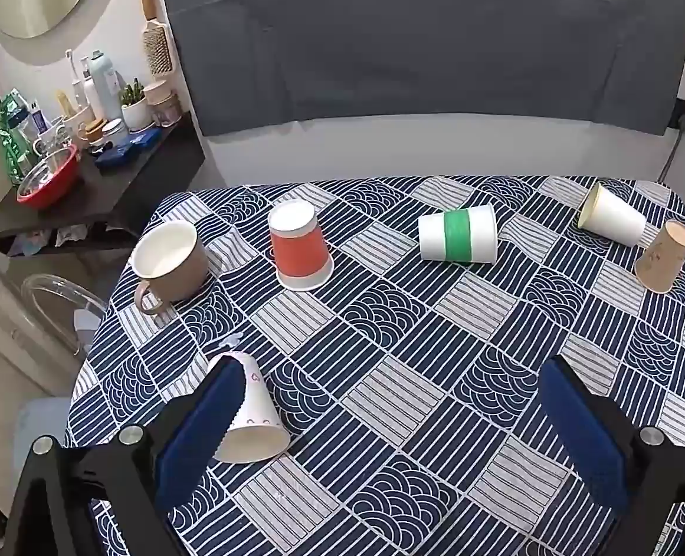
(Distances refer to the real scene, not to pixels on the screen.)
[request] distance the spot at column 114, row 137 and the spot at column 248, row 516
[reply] Roughly 76.6 cm in a straight line.
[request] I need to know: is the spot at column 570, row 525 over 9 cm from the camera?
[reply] yes
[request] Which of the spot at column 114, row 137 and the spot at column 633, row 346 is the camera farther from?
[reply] The farther one is the spot at column 114, row 137.
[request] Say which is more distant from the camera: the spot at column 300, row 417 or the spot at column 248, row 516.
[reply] Probably the spot at column 300, row 417.
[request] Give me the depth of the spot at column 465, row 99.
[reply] About 65.5 cm from the camera.
